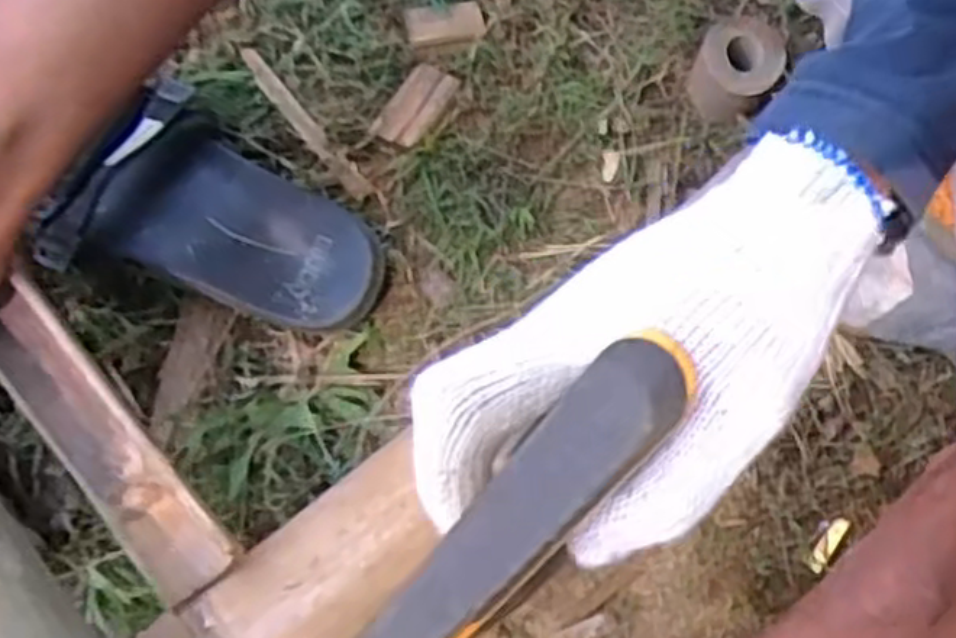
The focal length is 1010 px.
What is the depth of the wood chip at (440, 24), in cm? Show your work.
Edge pixels: (405, 28), (485, 20)
True size: about 5.9 cm
Size in the image = sqrt((485 - 405)^2 + (28 - 20)^2) = 80 px
Depth = focal length * true size / size in the image = 1010 * 5.9 / 80 = 74.5 cm
